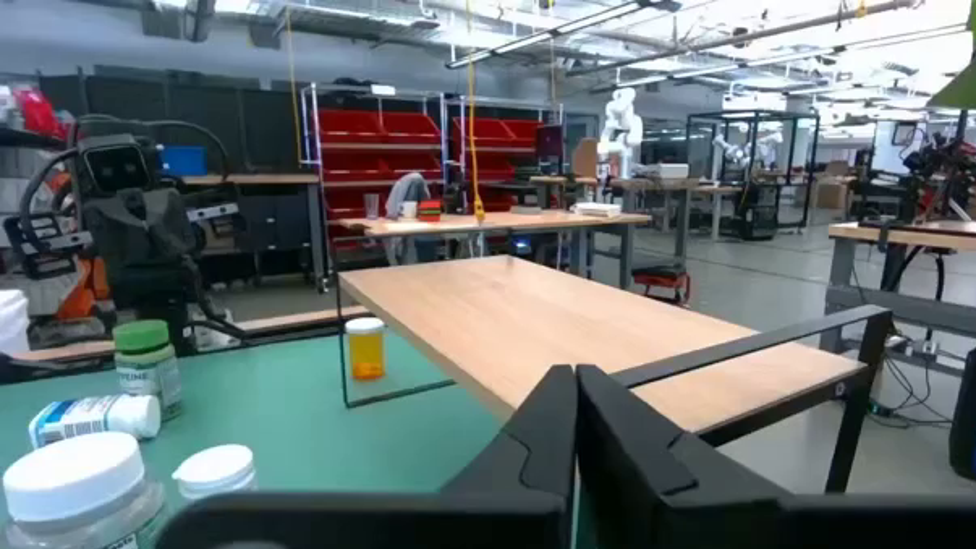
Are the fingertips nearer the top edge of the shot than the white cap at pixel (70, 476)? yes
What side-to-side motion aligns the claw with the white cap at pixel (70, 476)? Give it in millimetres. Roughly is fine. left 217 millimetres
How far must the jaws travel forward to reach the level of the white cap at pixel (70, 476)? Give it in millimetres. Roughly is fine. 97 millimetres
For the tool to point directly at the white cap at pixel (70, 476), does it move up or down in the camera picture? down
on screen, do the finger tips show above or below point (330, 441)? above
